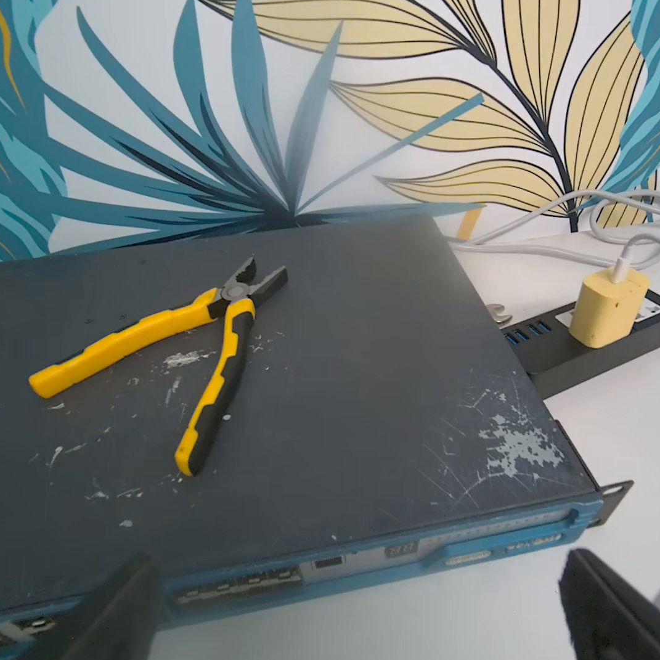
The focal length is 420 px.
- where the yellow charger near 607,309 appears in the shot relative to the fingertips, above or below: above
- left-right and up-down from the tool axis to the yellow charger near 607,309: right 17 cm / down 3 cm
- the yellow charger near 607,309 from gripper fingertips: 26 cm
